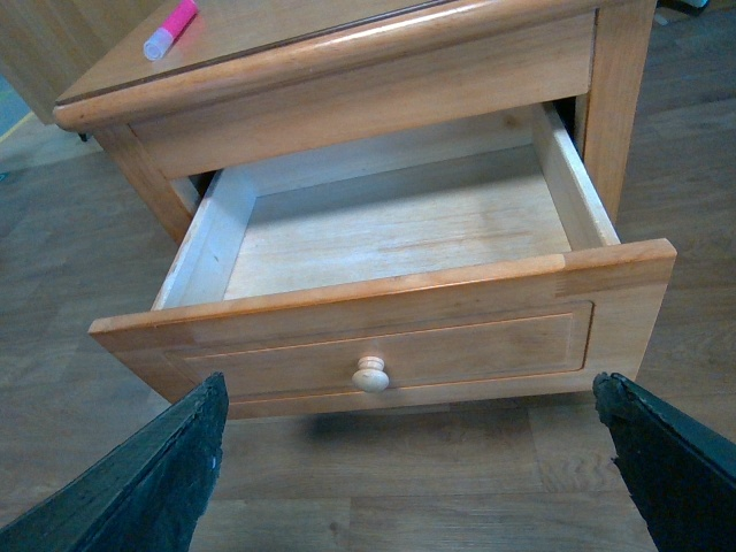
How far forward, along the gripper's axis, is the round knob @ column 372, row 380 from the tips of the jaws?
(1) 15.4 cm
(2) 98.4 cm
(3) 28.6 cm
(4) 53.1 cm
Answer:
(1) 15.4 cm
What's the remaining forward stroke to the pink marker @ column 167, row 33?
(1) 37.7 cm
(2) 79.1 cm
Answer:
(1) 37.7 cm
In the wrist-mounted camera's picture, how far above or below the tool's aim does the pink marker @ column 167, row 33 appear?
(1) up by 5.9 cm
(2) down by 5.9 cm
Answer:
(1) up by 5.9 cm
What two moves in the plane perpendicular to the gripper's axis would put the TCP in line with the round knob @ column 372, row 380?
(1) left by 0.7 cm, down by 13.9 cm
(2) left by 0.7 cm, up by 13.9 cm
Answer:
(1) left by 0.7 cm, down by 13.9 cm
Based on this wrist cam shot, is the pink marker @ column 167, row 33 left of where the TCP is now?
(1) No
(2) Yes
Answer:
(2) Yes
